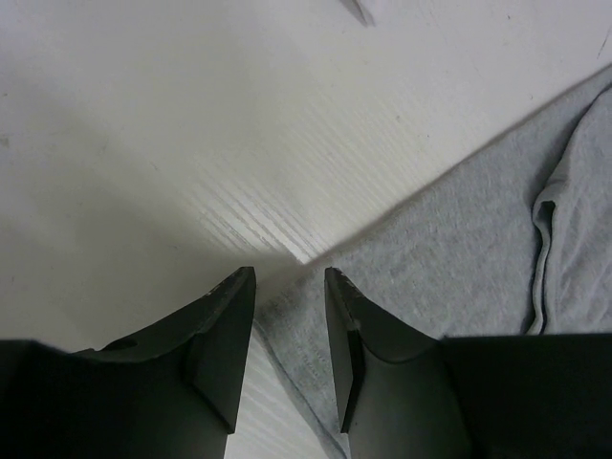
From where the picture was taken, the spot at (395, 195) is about 19 centimetres away.
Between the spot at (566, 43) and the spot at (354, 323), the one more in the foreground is the spot at (354, 323).
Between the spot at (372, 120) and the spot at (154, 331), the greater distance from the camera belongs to the spot at (372, 120).
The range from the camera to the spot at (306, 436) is 18 centimetres.
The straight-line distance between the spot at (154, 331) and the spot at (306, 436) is 12 centimetres.
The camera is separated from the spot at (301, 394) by 17 centimetres.
